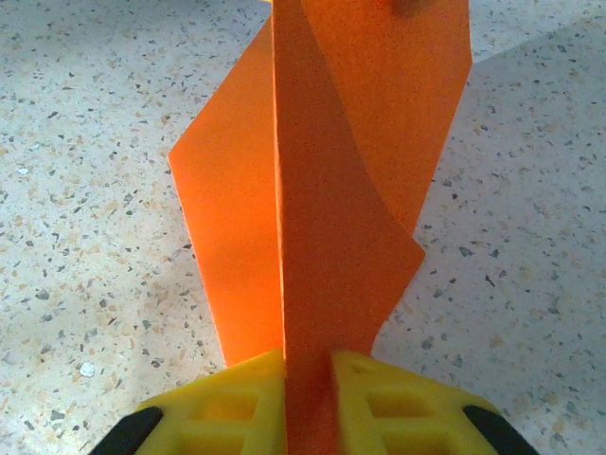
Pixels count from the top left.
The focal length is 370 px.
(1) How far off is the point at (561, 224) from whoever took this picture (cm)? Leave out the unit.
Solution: 13
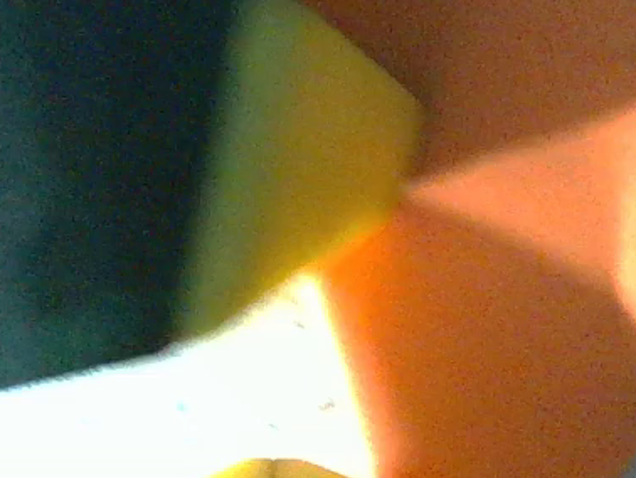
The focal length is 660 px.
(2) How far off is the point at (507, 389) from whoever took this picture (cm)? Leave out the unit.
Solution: 9
